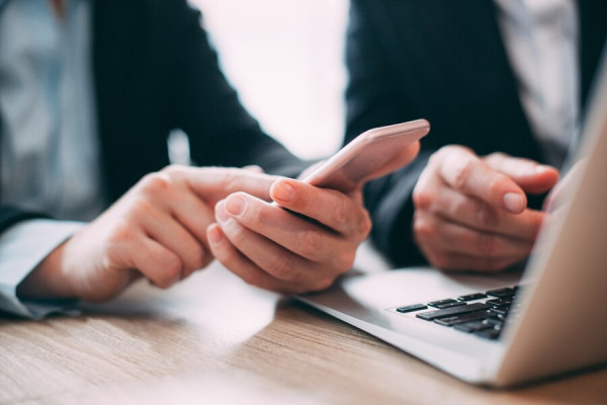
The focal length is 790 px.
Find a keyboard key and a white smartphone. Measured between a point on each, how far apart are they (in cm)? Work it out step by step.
Keyboard key: pixel (452, 311), depth ~ 58.7 cm
White smartphone: pixel (365, 155), depth ~ 60.5 cm
Difference in the image plane ~ 13.3 cm
Depth difference = 60.5 - 58.7 = 1.8 cm
Total distance = sqrt(difference in the image plane**2 + depth difference**2) = sqrt(13.3**2 + 1.8**2) = 13.4 cm
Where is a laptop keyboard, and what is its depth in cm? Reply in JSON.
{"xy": [470, 311], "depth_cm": 58.7}
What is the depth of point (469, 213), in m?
0.779
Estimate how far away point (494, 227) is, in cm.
77.4
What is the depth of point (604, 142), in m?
0.434
